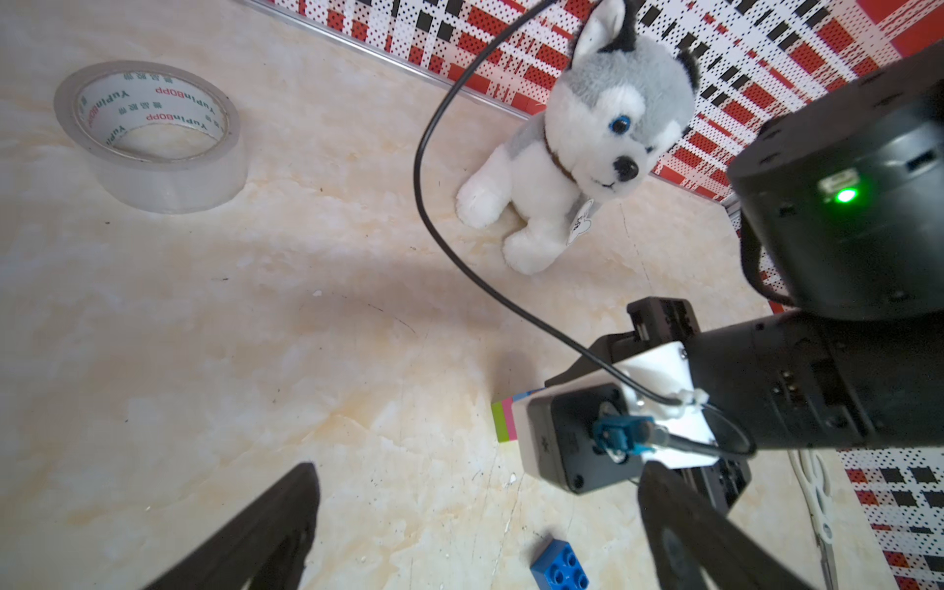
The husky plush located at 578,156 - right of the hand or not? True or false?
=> True
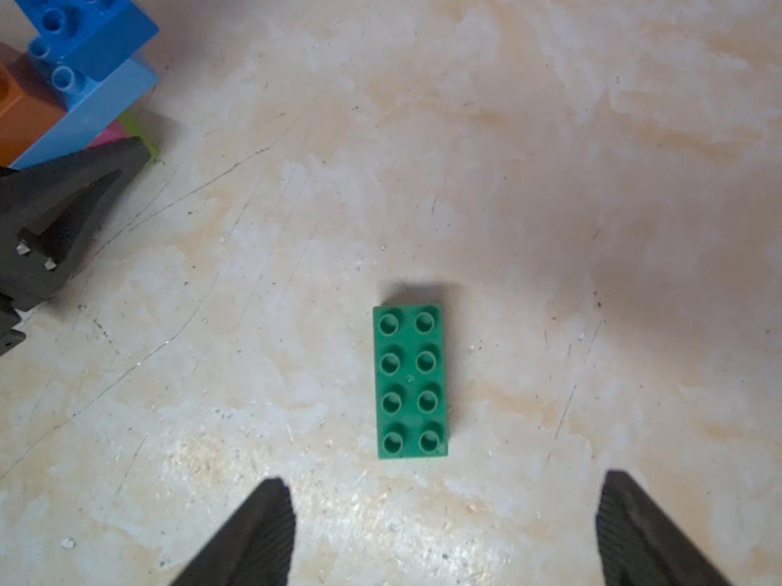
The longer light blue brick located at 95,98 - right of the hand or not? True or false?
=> False
